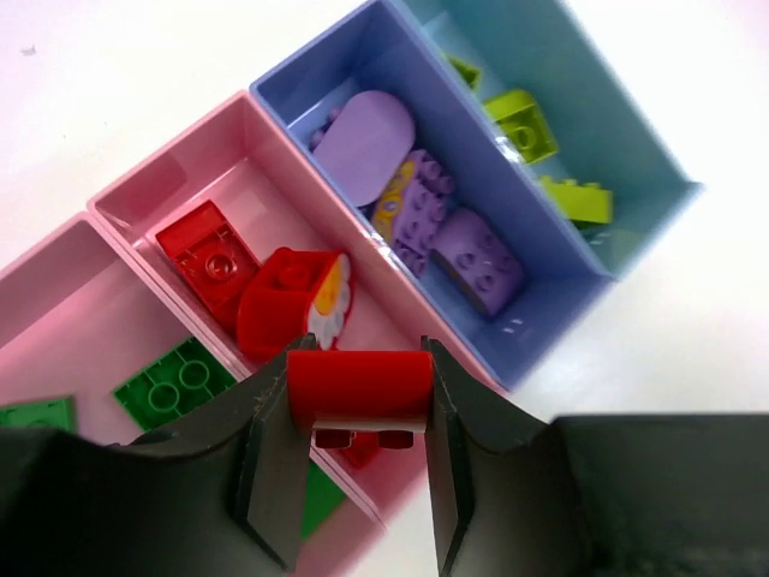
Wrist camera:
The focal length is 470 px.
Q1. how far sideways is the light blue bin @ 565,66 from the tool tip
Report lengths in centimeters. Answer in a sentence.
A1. To line the gripper up with the light blue bin @ 565,66, it needs to move 10.1 centimetres right.

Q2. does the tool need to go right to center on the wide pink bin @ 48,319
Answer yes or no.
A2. no

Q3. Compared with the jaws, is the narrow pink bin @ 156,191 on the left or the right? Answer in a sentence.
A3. To bring the tool in line with the narrow pink bin @ 156,191, nudge it left.

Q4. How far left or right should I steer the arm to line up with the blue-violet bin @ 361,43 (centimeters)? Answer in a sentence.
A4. To line the gripper up with the blue-violet bin @ 361,43, it needs to move 0.5 centimetres left.

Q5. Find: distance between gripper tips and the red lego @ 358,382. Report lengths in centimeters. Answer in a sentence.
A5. Right now, the red lego @ 358,382 is 4.4 centimetres from the gripper tips.

